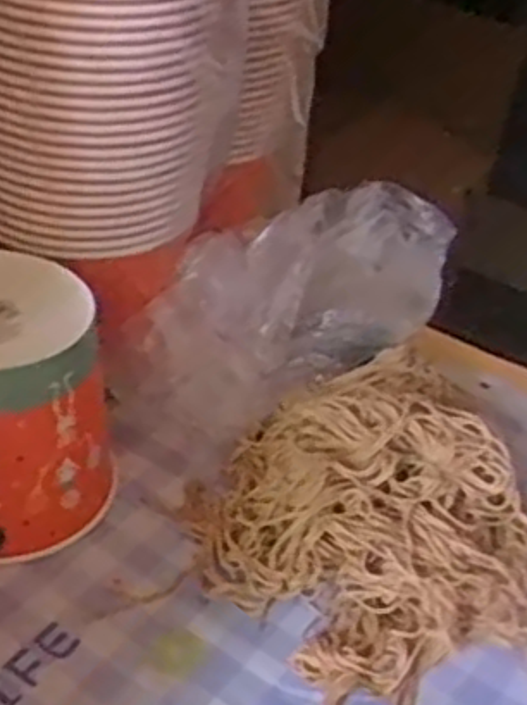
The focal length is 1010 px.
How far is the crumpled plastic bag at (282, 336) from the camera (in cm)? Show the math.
Endpoints: (117, 436), (453, 224)
Real size ~ 29.1 cm
Size in pixels = sqrt((453 - 117)**2 + (436 - 224)**2) = 397 px
Distance from the camera = focal length * real size / size in pixels = 1010 * 29.1 / 397 = 74.0 cm
